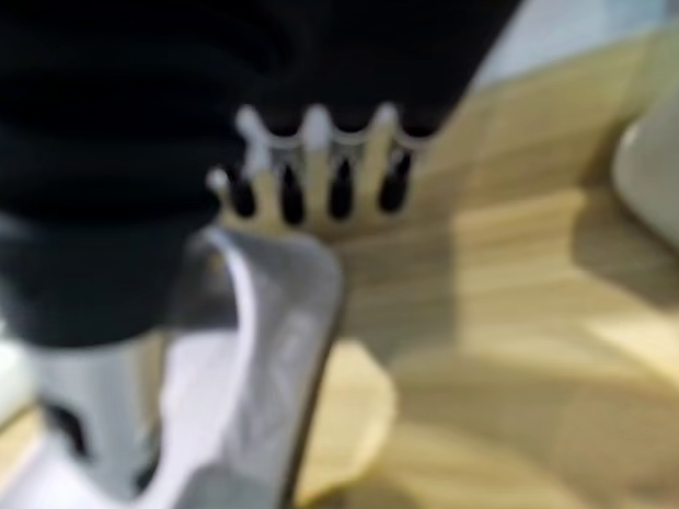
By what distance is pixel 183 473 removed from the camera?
145mm

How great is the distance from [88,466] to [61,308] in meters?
0.070

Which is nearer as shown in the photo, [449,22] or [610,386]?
[449,22]

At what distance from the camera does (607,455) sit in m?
0.139

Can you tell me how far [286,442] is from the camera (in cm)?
14.8

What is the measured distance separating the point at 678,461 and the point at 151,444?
0.193m

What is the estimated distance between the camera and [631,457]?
136 millimetres

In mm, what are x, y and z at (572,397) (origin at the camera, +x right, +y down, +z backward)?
(100, 62, -151)

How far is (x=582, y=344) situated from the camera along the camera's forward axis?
15.9 cm

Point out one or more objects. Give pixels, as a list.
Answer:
- grey slipper (263,350)

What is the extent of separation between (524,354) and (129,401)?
0.534ft

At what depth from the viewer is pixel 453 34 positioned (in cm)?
7.8

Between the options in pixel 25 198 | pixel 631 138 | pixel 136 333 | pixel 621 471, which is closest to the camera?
pixel 25 198

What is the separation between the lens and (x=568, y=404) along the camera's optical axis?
151 mm

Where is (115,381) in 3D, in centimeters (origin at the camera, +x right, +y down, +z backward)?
(-6.2, 3.5, -9.2)

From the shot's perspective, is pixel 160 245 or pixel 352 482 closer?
pixel 160 245

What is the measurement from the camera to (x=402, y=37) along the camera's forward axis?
7.7 centimetres
